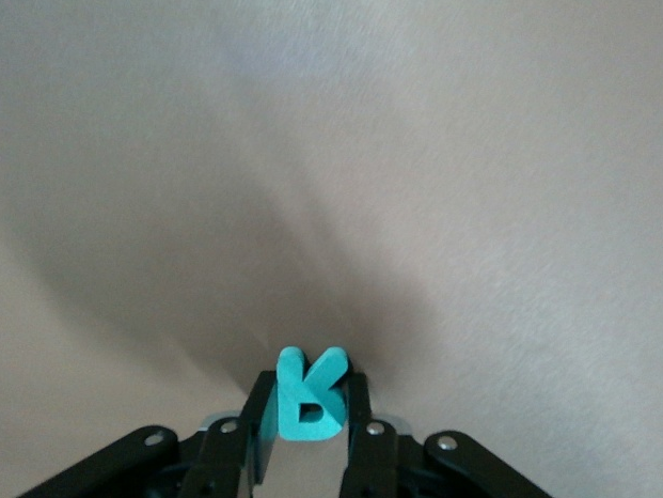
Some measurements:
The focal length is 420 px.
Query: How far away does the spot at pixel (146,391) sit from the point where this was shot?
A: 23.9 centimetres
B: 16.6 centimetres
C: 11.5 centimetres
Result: B: 16.6 centimetres
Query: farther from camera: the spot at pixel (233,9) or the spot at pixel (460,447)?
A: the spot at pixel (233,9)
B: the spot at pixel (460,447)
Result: A: the spot at pixel (233,9)
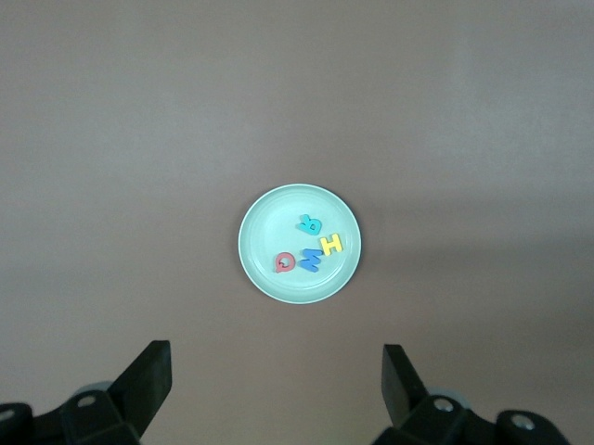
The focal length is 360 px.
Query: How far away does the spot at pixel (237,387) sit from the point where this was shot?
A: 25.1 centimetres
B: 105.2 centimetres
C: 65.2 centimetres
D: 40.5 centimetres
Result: C: 65.2 centimetres
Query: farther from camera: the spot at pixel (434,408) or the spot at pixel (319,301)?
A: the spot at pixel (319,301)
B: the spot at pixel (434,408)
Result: A: the spot at pixel (319,301)
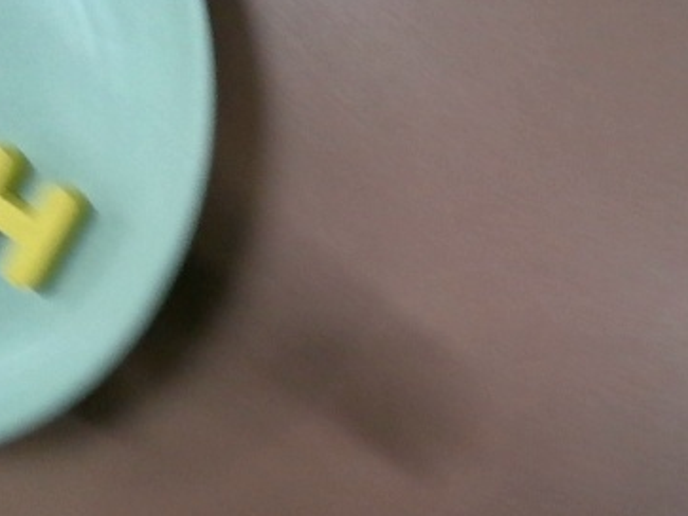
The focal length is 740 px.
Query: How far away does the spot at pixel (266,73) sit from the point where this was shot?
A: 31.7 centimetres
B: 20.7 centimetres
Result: B: 20.7 centimetres
